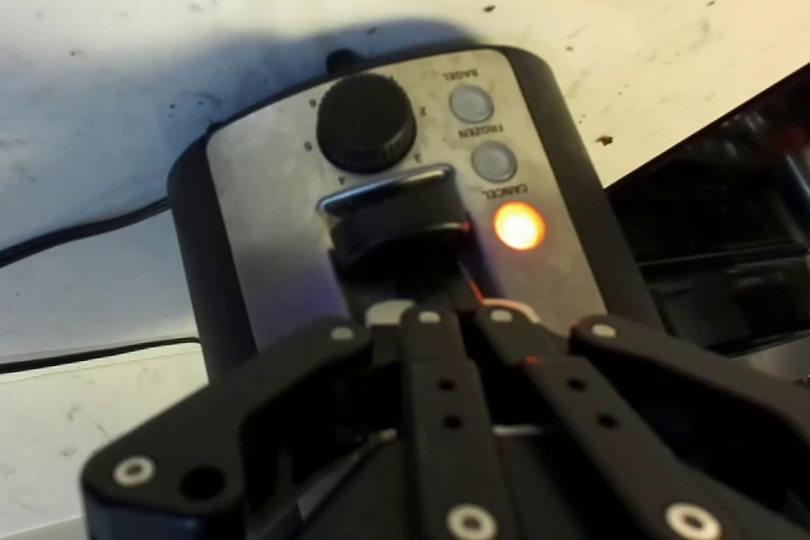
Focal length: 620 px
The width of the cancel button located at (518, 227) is 13 millimeters.
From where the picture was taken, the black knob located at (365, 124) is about 155 millimeters away.
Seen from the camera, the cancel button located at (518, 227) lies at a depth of 157 millimeters.
